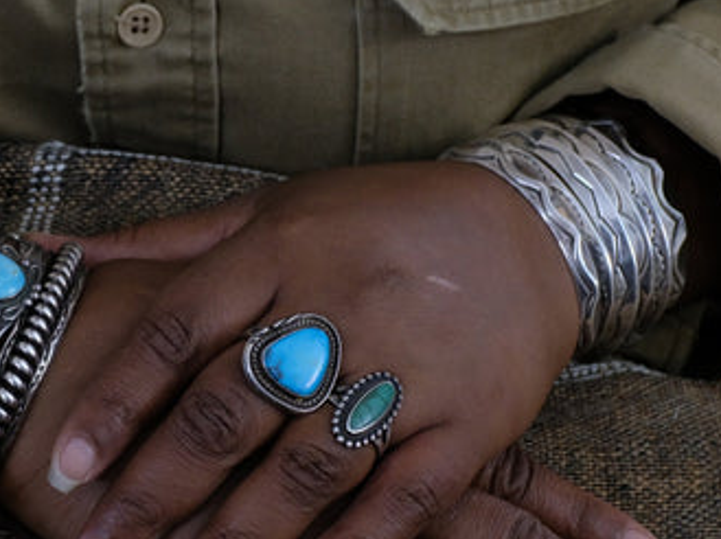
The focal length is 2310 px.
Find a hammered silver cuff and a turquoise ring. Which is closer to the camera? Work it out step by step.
Hammered silver cuff: at (594, 218), depth ≈ 58.7 cm
Turquoise ring: at (294, 362), depth ≈ 52.4 cm
Comparison: 52.4 < 58.7
Closer to the camera: turquoise ring
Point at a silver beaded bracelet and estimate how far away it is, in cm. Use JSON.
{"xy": [20, 369], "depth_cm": 54.2}
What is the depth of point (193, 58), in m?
0.619
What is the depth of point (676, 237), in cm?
59.7
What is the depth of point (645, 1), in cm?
63.9
